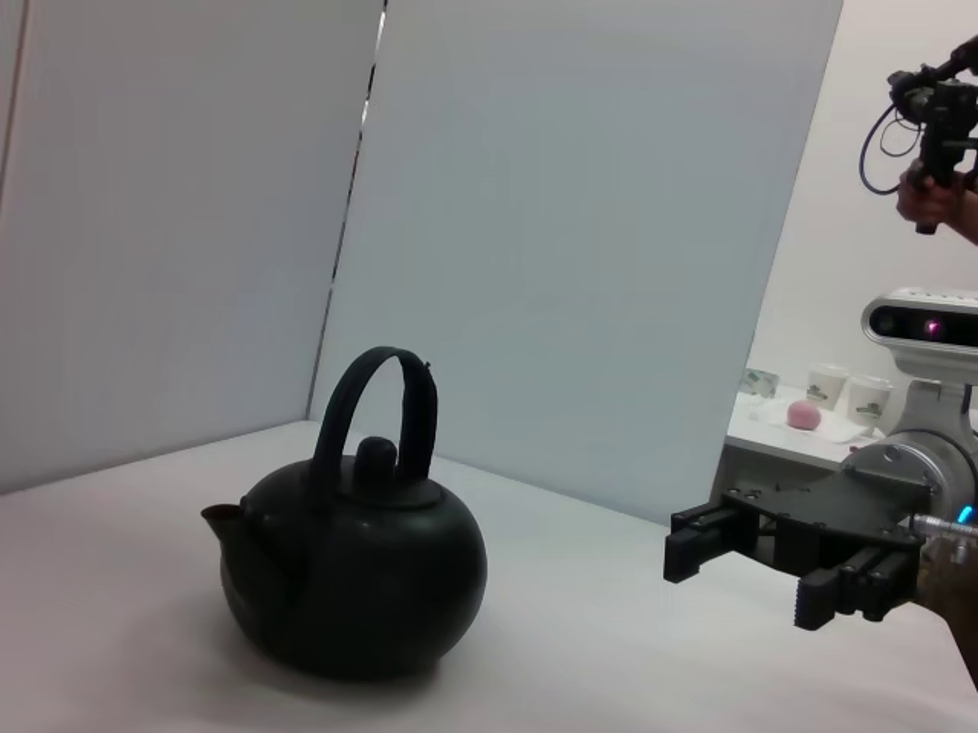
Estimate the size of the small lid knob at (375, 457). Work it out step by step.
Real size ≈ 2.3 cm
Edge pixels: (375, 437), (375, 483)
Size in the image = 483 − 437 = 46 px
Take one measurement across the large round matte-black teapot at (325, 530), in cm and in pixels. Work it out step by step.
Real size ≈ 11.8 cm
Edge pixels: (222, 563), (449, 493)
Size in the image = √((449 − 222)² + (563 − 493)²) = 238 px
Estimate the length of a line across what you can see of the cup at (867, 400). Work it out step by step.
Real size ≈ 11.7 cm
Edge pixels: (862, 425), (872, 377)
Size in the image = √((872 − 862)² + (425 − 377)²) = 49 px
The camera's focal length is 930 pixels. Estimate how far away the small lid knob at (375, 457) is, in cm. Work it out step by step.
Depth = focal length × real size ÷ size in the image = 930 × 2.3 ÷ 46 = 46.5 cm
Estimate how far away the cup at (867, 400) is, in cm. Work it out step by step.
Depth = focal length × real size ÷ size in the image = 930 × 11.7 ÷ 49 = 222.1 cm
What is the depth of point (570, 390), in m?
0.851
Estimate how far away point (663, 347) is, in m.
0.818
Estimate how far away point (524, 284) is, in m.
0.854
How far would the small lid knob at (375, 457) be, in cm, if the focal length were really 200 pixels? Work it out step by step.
Depth = focal length × real size ÷ size in the image = 200 × 2.3 ÷ 46 = 10.0 cm
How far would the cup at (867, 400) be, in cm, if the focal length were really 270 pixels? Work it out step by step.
Depth = focal length × real size ÷ size in the image = 270 × 11.7 ÷ 49 = 64.5 cm
